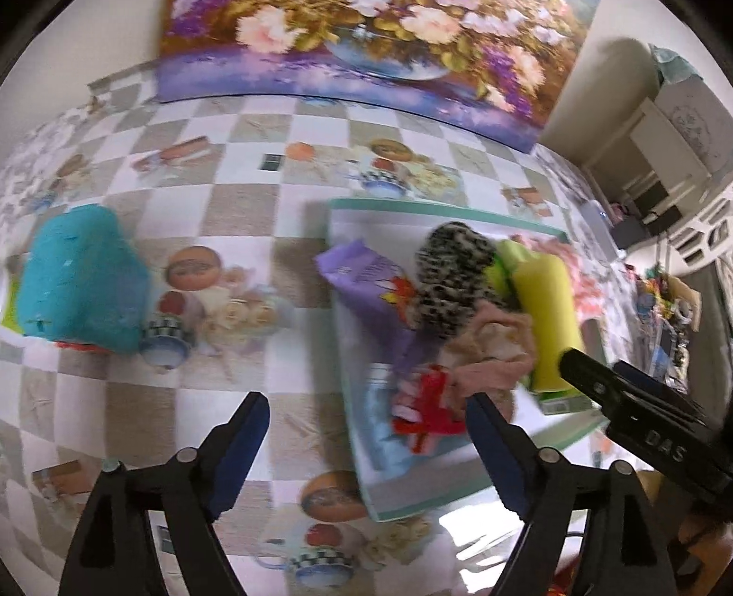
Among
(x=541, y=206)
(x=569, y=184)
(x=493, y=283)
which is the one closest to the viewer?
(x=493, y=283)

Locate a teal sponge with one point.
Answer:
(78, 287)

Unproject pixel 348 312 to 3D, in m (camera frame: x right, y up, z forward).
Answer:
(-0.013, -0.011, 0.213)

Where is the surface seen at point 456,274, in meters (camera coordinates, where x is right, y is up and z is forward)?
(0.060, 0.016, 0.189)

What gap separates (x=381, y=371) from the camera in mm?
178

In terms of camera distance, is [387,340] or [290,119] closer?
[387,340]

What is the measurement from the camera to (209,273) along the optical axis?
0.20 m

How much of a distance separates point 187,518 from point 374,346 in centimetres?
17.3

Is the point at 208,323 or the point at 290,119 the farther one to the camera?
the point at 290,119

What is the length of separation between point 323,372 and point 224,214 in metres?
0.16

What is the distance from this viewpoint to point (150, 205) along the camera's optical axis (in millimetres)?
208

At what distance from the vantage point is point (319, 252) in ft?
0.75

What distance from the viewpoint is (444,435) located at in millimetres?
158

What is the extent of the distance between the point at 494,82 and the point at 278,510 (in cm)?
54.3

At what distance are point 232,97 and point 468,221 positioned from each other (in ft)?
1.10

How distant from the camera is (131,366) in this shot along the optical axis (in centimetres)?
15.8

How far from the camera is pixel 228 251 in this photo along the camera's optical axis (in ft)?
0.69

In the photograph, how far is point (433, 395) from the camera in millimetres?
158
